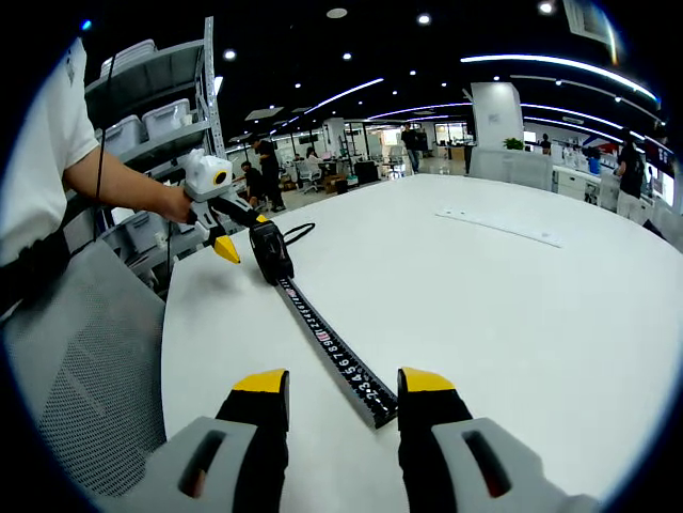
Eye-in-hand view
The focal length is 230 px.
The z-distance from the camera to the surface at (267, 336) is 0.229 m.
By my estimate, the surface at (176, 207) is 0.303 m from the camera.
The camera's distance to the surface at (467, 345) comes out to 0.172 m.
The 3D distance between the surface at (507, 283) and the surface at (528, 176) comes to 0.853 m.
From the viewpoint of this photo, the surface at (528, 176) is 0.685 m away.
